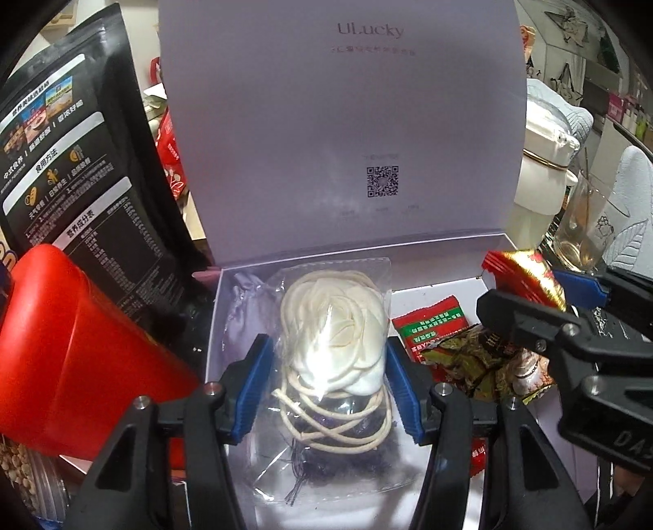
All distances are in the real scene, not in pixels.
What is the Euclidean distance between pixel (472, 149) and pixel (253, 365)? Tell me briefly. 16.3 centimetres
Compute the depth of pixel (472, 149) in camera coordinates. Tell me briefly. Estimated at 11.8 centimetres.
I need to know: is pixel (253, 365) nearer the camera than pixel (465, 131) is? Yes
What's the depth to pixel (417, 451)? Tell me briefly. Somewhere near 12.2 centimetres.
What's the camera depth reading for pixel (469, 243)? Tell me briefly. About 16.2 centimetres.
Find the depth of pixel (384, 448). Answer in a sentence. Its depth is about 12.5 centimetres.
Pixel (269, 213) is how far from the camera? Answer in a sentence. I'd estimate 13.7 centimetres.
